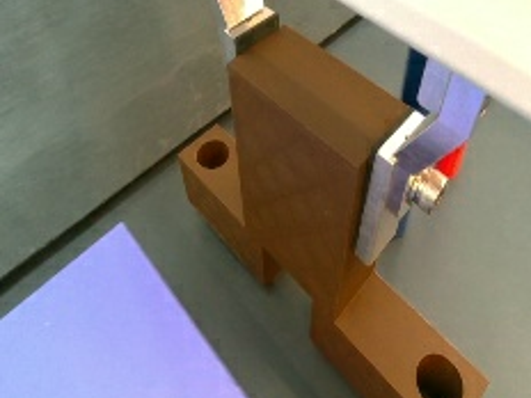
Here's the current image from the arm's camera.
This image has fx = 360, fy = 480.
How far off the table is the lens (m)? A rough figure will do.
0.18 metres.
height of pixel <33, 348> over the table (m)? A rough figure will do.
0.05 metres.
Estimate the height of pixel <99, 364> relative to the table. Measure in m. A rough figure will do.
0.05 metres.
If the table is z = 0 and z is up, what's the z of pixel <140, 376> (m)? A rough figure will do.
0.05 metres.
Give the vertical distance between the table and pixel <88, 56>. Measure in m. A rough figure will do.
0.06 metres.
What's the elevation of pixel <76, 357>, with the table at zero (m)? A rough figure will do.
0.05 metres.
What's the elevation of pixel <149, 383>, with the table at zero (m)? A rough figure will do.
0.05 metres.
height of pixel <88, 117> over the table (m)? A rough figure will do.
0.04 metres.
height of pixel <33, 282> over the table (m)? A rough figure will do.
0.00 metres.
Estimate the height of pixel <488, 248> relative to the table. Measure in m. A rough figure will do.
0.00 metres.
